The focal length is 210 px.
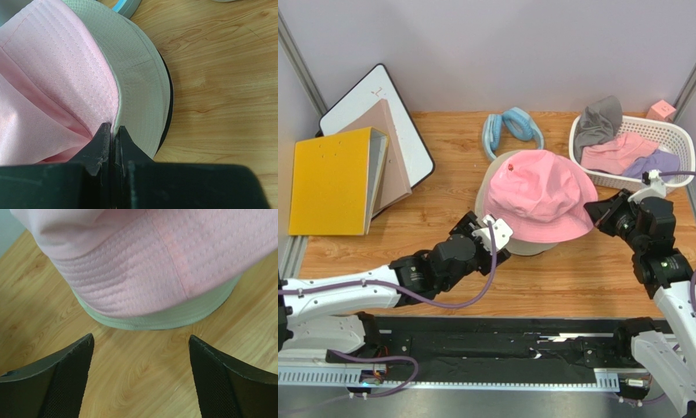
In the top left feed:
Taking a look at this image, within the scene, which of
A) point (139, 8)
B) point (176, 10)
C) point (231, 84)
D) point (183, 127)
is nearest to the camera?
point (231, 84)

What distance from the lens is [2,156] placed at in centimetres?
14.6

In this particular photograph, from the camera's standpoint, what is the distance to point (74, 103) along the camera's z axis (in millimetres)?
167

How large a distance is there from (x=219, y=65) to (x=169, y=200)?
309 millimetres

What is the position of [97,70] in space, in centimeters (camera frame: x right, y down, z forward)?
(-3.1, -2.5, 15.3)

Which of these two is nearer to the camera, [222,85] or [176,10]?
[222,85]

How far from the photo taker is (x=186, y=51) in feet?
1.13

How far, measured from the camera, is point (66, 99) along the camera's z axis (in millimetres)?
169

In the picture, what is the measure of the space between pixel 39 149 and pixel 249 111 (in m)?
0.25

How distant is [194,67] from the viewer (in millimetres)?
332

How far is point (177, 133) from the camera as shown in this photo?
32.7cm

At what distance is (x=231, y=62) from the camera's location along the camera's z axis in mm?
304

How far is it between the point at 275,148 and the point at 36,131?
0.26 m

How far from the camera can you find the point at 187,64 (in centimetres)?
33.8

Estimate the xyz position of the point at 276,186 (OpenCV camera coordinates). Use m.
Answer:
(0.155, 0.094, 0.254)

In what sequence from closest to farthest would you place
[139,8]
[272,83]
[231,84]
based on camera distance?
[272,83] → [231,84] → [139,8]

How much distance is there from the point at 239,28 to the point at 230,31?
0.46 inches

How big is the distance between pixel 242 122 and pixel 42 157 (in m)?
0.24

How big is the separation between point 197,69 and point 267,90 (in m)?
0.10

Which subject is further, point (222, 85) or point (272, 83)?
point (222, 85)

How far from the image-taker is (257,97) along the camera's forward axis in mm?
280

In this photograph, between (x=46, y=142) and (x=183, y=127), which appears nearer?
(x=46, y=142)

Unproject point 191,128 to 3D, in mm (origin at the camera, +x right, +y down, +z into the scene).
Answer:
(76, 35, 317)
